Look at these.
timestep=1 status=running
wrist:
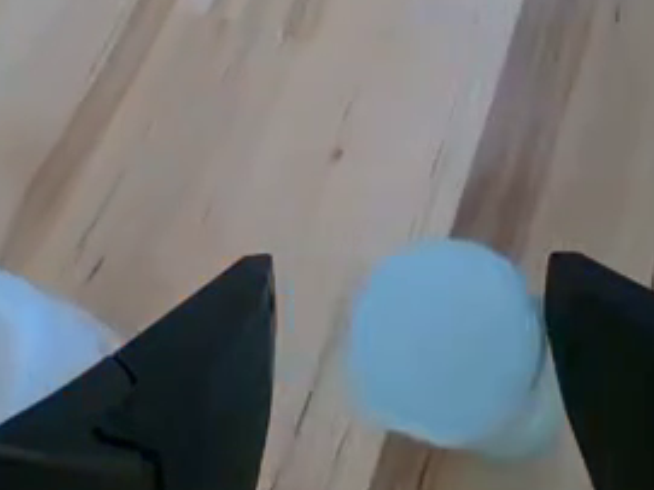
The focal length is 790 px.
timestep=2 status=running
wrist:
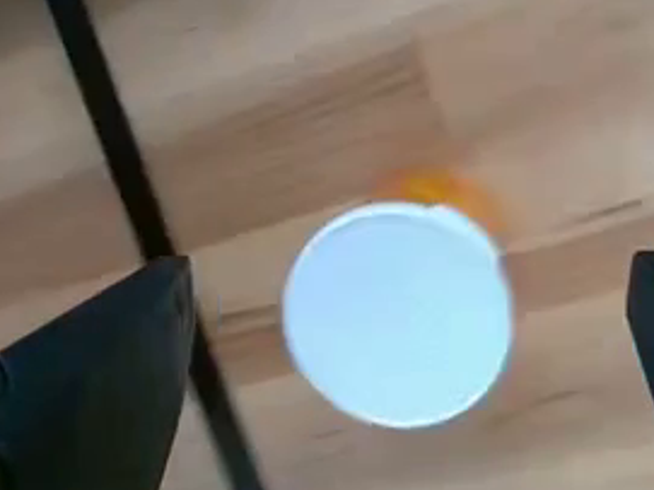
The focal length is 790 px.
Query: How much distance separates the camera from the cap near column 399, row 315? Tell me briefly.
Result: Somewhere near 155mm.
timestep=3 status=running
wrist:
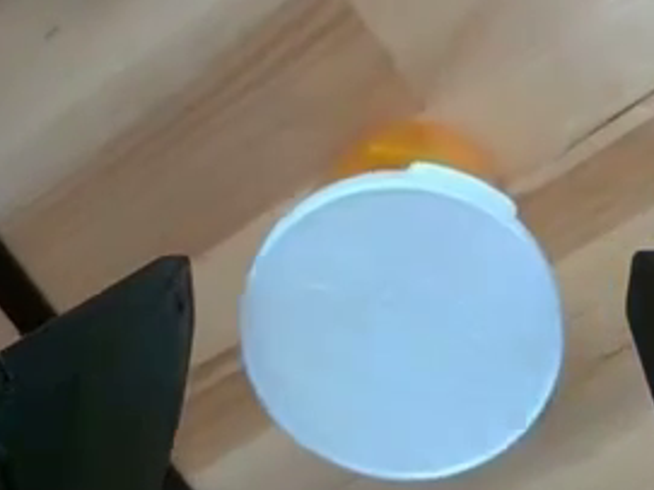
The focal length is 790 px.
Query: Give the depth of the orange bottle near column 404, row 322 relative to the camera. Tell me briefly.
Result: About 109mm from the camera.
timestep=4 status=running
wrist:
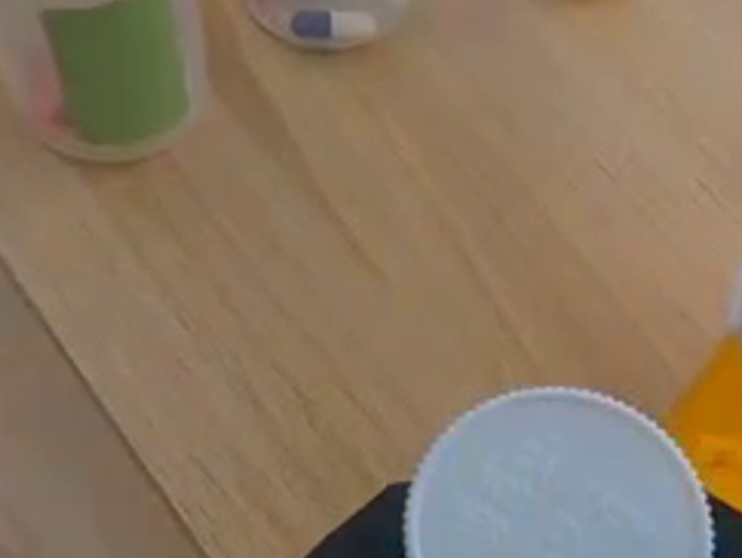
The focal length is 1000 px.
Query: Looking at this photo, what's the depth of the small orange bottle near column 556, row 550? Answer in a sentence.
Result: I'd estimate 84mm.
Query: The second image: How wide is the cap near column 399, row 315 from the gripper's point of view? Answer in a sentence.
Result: That'd be about 46mm.
